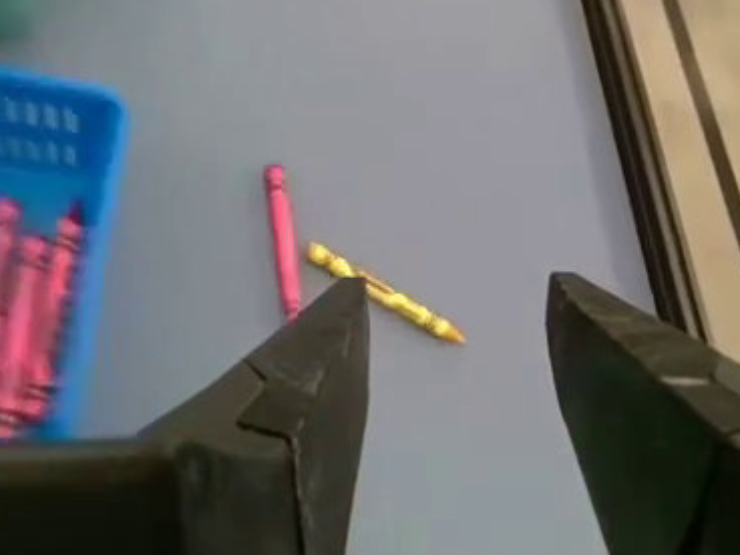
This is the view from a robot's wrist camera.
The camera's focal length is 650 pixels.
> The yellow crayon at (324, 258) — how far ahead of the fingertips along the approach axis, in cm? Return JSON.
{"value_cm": 19}
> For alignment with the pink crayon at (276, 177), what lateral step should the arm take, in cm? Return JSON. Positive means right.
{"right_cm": -7}
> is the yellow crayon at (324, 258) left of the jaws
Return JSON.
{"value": true}
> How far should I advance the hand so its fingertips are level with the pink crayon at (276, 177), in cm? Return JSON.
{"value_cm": 21}
